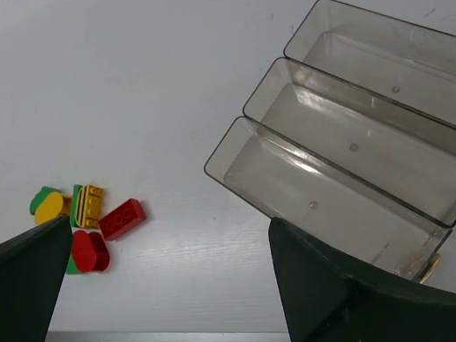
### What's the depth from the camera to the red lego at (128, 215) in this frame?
Somewhere near 476 mm.

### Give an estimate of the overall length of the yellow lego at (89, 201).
Looks like 61 mm.

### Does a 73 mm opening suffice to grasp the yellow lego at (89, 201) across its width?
Yes.

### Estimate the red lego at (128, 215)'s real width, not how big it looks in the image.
35 mm wide.

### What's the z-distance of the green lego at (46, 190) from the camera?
I'd estimate 538 mm.

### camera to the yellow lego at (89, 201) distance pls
Looks like 499 mm.

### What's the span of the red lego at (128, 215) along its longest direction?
70 mm end to end.

